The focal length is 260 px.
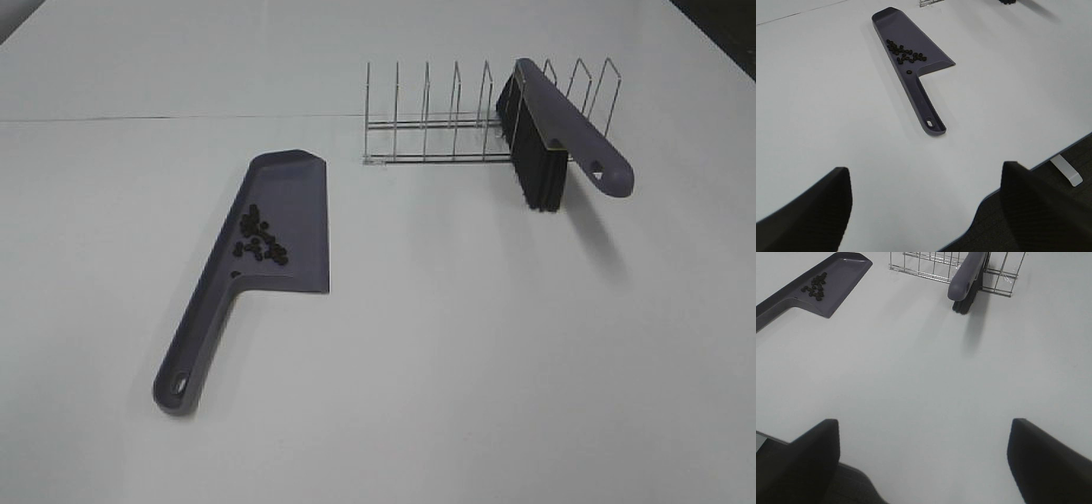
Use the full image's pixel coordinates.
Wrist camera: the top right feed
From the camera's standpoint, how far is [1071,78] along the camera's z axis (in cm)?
45.6

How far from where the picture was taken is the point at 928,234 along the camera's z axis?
0.31m

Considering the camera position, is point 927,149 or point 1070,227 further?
point 927,149

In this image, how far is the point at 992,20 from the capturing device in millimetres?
539

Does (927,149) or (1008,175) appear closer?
(1008,175)

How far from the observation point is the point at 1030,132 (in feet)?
1.30

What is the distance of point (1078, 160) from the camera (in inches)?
42.40

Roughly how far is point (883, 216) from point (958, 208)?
0.09 metres

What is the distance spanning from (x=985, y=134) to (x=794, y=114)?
0.30 meters

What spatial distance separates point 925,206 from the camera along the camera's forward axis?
0.33 m

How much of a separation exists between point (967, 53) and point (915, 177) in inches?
10.22

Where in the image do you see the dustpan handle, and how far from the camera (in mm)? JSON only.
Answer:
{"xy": [927, 110], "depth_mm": 405}

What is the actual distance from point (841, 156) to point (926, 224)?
15.1cm

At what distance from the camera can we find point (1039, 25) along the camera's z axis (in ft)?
1.75

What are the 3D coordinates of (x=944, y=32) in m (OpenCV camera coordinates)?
(0.043, -0.163, 0.519)

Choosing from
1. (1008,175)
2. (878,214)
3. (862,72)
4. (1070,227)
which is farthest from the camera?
(862,72)

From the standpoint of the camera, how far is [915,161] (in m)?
0.37

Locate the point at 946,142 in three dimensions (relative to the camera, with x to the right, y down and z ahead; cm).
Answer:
(3.5, 4.1, 38.5)
